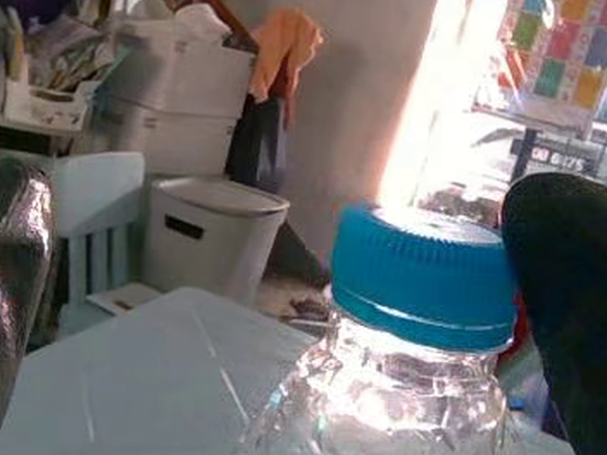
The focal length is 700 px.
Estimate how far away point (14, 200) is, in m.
0.08
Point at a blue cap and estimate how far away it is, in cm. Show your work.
Location: (419, 274)
Edges: (333, 258), (512, 297)
Apparent size = √((512 − 333)² + (297 − 258)²) = 183 px
Real size ≈ 2.5 cm
Depth = focal length × real size / apparent size = 700 × 2.5 / 183 = 9.6 cm
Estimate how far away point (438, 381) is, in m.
0.10
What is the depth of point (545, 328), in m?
0.09
